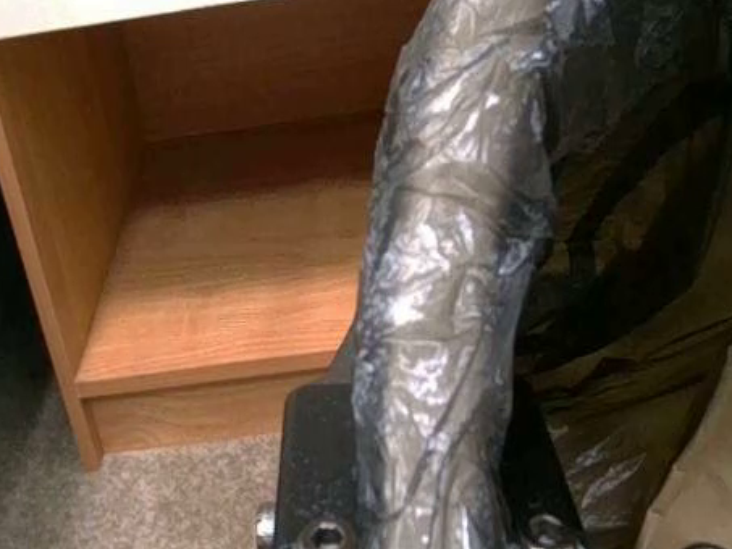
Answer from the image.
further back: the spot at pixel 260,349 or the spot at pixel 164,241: the spot at pixel 164,241
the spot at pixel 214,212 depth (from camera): 72 cm
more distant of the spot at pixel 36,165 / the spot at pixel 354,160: the spot at pixel 354,160
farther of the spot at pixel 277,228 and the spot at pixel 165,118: the spot at pixel 165,118
